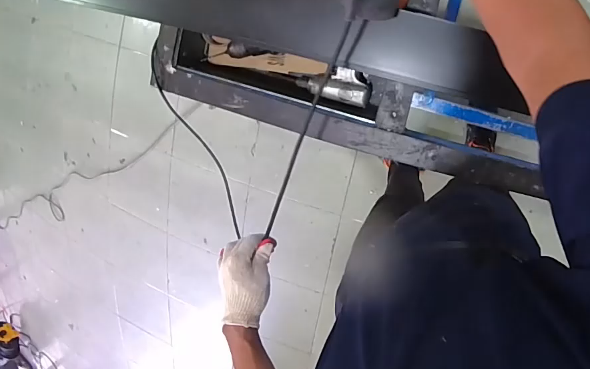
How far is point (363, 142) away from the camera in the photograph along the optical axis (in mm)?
685

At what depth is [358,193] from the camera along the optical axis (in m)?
1.511

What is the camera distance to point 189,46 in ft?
2.735

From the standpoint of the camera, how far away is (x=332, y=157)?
150.9 cm

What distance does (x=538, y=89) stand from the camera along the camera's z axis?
0.258m
